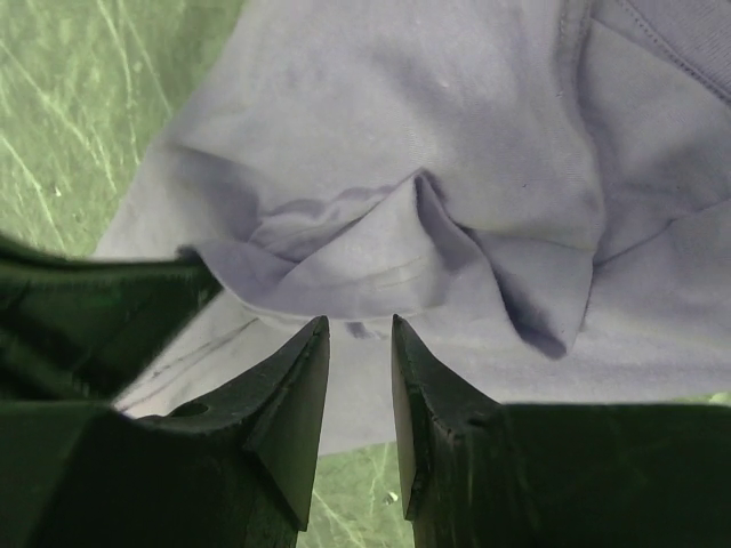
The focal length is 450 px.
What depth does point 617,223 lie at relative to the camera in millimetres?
150

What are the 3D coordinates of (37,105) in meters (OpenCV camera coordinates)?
(-0.269, -0.132, 0.354)

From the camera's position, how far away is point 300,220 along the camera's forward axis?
219mm

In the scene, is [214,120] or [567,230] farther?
[214,120]

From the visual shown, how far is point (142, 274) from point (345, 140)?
118 mm

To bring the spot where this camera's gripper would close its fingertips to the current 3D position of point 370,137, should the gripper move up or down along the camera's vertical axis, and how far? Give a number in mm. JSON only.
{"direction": "up", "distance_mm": 70}

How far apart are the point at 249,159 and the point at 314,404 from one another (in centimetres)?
13.7

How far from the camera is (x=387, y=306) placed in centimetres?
19.0

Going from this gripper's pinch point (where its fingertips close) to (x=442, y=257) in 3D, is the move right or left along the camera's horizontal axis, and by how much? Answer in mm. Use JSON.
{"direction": "right", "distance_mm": 31}

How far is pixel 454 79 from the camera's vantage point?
15.3 cm

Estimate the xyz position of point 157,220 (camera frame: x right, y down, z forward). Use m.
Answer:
(-0.151, -0.035, 0.311)

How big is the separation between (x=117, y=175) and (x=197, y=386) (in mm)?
188

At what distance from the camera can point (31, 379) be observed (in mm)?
192

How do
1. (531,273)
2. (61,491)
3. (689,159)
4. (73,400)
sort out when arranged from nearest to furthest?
(61,491), (689,159), (531,273), (73,400)

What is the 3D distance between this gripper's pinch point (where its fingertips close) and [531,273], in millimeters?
66

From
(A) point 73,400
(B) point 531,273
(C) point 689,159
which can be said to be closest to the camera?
(C) point 689,159

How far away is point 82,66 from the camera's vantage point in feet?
0.972

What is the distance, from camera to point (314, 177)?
204 mm

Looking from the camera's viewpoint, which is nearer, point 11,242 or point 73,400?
point 73,400

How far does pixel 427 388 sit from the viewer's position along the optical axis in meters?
0.087

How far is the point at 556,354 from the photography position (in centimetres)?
16.7

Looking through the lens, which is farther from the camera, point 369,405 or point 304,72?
point 369,405

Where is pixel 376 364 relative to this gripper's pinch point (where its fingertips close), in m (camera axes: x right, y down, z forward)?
(0.006, 0.034, 0.104)

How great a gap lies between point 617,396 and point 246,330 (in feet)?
0.765

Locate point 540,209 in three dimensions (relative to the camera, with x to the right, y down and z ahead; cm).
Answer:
(5.6, -2.1, 15.2)

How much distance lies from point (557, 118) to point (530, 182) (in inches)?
0.84
